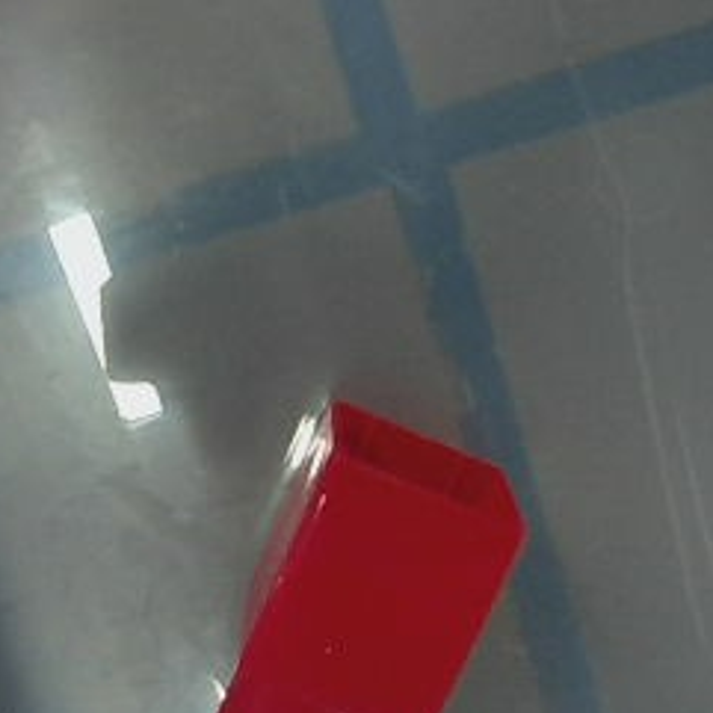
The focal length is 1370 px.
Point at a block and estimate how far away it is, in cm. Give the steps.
Pixel: (377, 616)
Edges: (259, 579), (464, 664)
Span in pixels = sqrt((464 - 259)**2 + (664 - 579)**2) = 222 px
Physical span ~ 3.3 cm
Depth = focal length * physical span / span in pixels = 1370 * 3.3 / 222 = 20.4 cm
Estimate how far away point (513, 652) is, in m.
0.242
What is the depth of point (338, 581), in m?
0.203
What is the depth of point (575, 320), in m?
0.230
